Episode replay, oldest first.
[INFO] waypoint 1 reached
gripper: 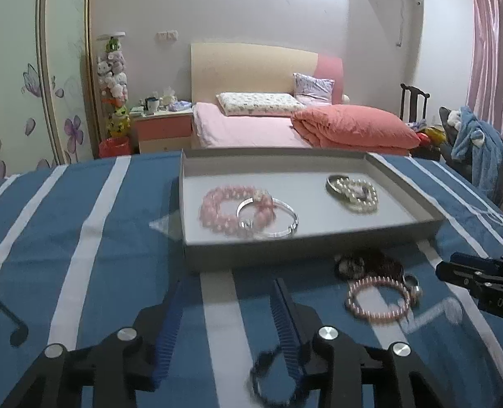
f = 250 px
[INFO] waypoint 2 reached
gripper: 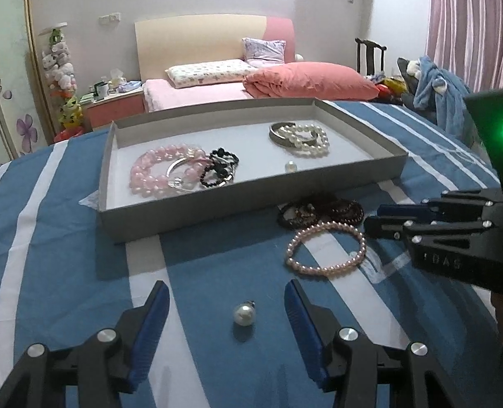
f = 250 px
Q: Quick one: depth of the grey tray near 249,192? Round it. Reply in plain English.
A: In camera coordinates, the grey tray near 249,192 has a depth of 20 cm.
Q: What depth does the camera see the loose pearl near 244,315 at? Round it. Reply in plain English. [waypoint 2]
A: The camera sees the loose pearl near 244,315 at a depth of 13 cm.
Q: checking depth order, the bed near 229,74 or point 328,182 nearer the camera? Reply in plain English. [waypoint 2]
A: Comparing the bed near 229,74 and point 328,182, the smaller distance from the camera belongs to point 328,182.
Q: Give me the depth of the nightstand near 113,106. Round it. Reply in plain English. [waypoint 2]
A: The nightstand near 113,106 lies at roughly 158 cm from the camera.
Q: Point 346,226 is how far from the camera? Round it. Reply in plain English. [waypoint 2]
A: The z-distance from the camera to point 346,226 is 20 cm.
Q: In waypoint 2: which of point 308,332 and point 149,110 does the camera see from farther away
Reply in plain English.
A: Of point 308,332 and point 149,110, the one sitting further away is point 149,110.
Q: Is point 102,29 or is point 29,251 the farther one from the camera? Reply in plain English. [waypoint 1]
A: Between point 102,29 and point 29,251, the greater distance from the camera belongs to point 102,29.
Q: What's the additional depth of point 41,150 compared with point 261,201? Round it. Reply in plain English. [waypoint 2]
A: Relative to the camera, point 41,150 is deeper than point 261,201 by 11 cm.
